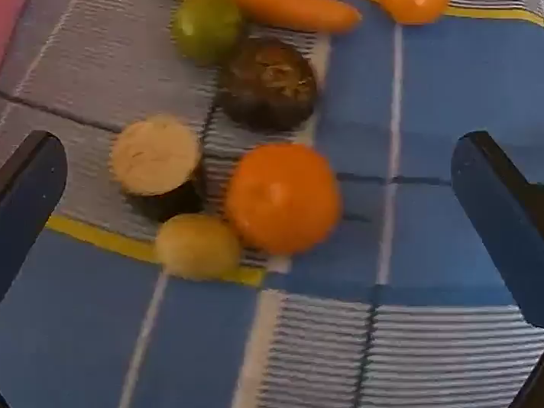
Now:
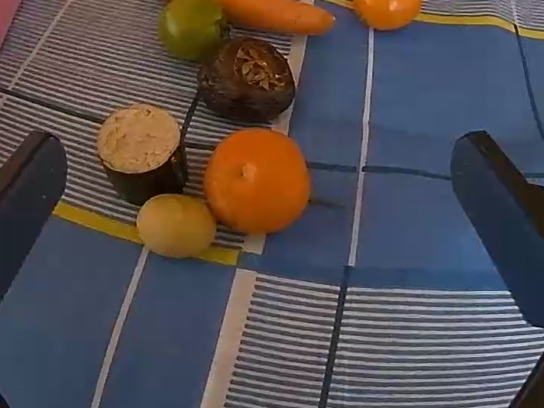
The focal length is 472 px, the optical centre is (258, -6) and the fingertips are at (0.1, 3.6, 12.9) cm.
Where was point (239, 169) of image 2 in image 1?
[262, 186]
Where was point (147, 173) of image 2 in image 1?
[165, 194]
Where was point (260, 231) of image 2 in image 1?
[286, 250]
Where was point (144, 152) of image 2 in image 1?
[161, 171]
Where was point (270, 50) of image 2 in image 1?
[291, 53]
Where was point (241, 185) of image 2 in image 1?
[265, 203]
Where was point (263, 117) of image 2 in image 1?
[287, 125]
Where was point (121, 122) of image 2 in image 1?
[135, 137]
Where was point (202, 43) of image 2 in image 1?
[220, 45]
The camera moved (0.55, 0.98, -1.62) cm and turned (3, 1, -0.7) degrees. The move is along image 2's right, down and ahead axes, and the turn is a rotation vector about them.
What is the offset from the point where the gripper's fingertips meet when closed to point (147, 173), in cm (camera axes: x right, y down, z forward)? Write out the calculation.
In image 1: (165, 194)
Lens distortion: large, but it has little effect on this depth
Without the rotation = (165, 194) rotated by (-3, -1, 0.7) degrees = (151, 223)
Parallax in y = 223 − 173 = 50 px
Pixels from centre = 223 − (-6) = 229 px
Depth = (focal length × move down − pixels from centre × move ahead) ÷ parallax = (472 × 0.98 − 229 × (-1.62)) ÷ 50 = (462.56 − (-370.98)) ÷ 50 = 833.54 ÷ 50 = 16.7 cm
Right of the camera ≈ -4.2 cm
Down from the camera ≈ 6.8 cm
From the fingertips = (right, down, depth) − fingertips = (-4.2, 6.8, 16.7) − (0.1, 3.6, 12.9) = (-4.3, 3.2, 3.8) cm
Between the fingers? no
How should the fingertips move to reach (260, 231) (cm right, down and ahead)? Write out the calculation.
In image 1: (286, 250)
Lens distortion: too large to triangulate
Depth ≈ 15.6 cm
Right of the camera ≈ 0.1 cm
Down from the camera ≈ 8.6 cm
From the fingertips = (right, down, depth) − fingertips = (0.1, 8.6, 15.6) − (0.1, 3.6, 12.9) = (0.0, 5.0, 2.7) cm
Between the fingers? no
